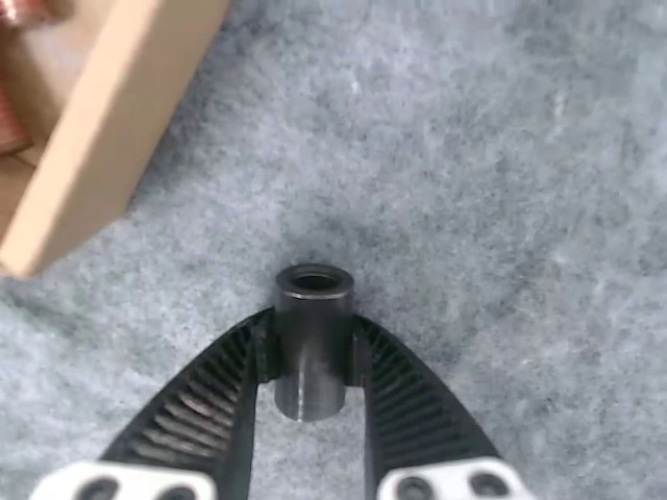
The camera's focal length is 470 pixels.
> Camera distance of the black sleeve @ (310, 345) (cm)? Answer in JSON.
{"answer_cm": 10.7}
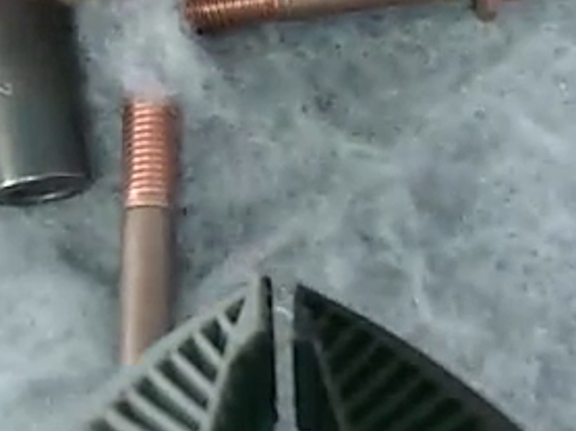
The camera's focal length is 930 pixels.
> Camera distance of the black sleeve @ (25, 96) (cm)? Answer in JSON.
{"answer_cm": 16.7}
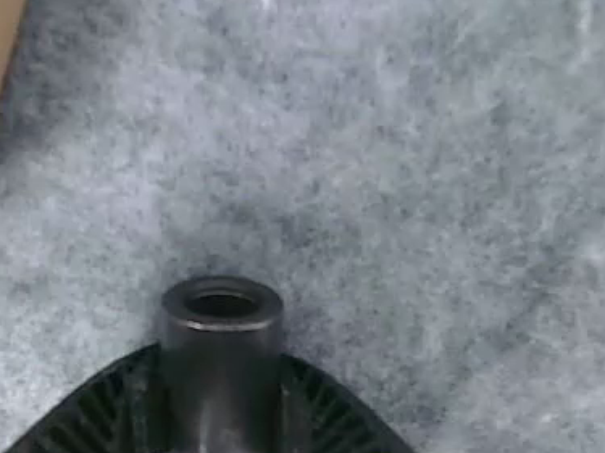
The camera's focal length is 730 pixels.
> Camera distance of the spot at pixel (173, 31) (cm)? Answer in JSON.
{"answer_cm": 11.0}
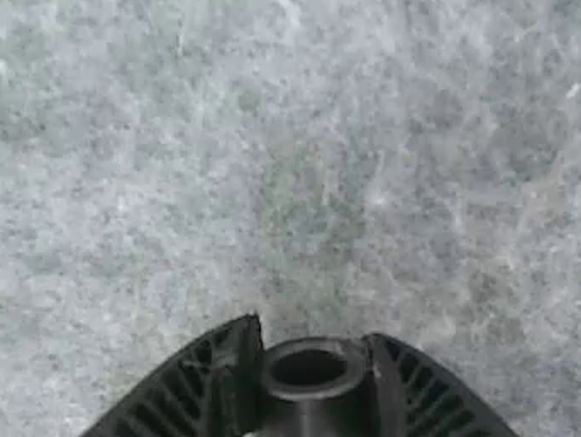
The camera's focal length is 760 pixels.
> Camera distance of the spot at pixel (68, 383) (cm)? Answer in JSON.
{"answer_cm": 13.4}
